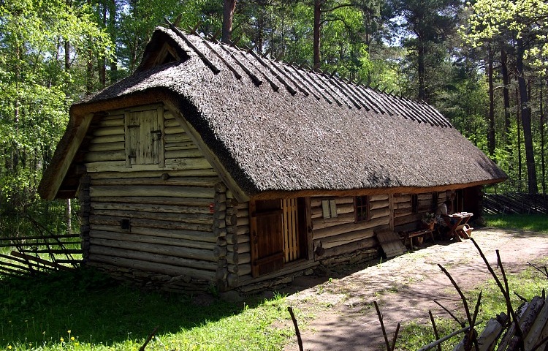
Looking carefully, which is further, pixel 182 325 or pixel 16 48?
pixel 16 48

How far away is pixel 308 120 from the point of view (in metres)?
10.4

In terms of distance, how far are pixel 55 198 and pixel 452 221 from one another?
12953 mm

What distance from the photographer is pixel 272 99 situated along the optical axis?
9.90 m

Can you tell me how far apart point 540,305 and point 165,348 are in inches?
185

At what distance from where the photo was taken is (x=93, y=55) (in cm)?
1773

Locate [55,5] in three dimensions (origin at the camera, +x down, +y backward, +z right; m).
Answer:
(-5.98, -14.77, -7.70)

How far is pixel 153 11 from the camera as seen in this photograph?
20641 millimetres

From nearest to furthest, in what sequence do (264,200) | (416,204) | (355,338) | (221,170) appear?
(355,338), (221,170), (264,200), (416,204)

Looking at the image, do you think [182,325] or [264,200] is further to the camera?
[264,200]

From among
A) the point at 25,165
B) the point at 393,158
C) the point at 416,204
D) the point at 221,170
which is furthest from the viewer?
the point at 25,165

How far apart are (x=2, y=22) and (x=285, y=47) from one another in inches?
837

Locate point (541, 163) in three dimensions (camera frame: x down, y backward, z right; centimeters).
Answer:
(-85, -2975, 1897)

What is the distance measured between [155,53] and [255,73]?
2467 millimetres

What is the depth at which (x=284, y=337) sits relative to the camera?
6.36m

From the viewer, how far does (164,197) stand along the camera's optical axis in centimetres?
933

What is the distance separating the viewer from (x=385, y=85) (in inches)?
1635

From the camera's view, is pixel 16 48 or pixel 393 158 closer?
pixel 393 158

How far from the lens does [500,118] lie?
33219 mm

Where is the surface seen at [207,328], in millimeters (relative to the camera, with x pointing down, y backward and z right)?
(2431, -6668, -1050)

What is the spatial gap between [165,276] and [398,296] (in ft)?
16.0

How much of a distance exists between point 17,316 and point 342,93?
10576 mm

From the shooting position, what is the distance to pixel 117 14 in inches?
877
